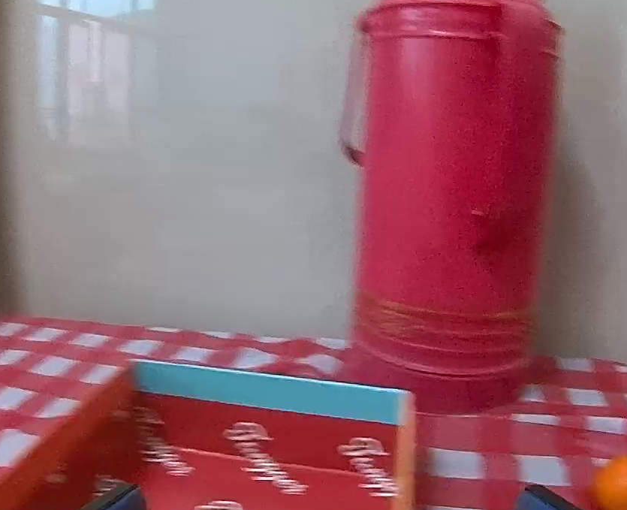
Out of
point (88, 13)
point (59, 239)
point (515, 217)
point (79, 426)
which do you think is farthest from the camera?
point (59, 239)

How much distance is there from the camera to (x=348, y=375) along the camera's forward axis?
448 mm

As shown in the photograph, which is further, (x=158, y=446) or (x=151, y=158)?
(x=151, y=158)

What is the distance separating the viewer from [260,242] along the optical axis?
22.12 inches

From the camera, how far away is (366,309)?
42.1 cm

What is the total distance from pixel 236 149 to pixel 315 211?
0.100m

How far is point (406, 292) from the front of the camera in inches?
15.26

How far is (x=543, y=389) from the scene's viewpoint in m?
0.431

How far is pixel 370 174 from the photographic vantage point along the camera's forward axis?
40.4 centimetres

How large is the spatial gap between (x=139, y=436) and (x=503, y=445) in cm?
24.1

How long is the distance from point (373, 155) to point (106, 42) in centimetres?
34.9

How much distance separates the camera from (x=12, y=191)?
61.0cm

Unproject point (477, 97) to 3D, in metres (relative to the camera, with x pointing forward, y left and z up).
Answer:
(0.339, -0.102, 0.103)

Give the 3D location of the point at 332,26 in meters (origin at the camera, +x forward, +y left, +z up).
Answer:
(0.508, -0.016, 0.221)

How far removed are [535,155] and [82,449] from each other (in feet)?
1.104

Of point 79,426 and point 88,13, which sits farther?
point 88,13

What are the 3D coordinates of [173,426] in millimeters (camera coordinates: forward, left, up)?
(332, 89, -105)

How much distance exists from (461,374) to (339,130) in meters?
0.260

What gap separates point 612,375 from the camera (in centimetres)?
45.5

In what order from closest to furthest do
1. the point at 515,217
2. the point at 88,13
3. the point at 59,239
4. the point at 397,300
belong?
the point at 515,217 < the point at 397,300 < the point at 88,13 < the point at 59,239

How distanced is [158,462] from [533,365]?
339mm

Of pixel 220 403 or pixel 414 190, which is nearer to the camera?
pixel 220 403

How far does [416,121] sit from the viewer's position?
0.363m
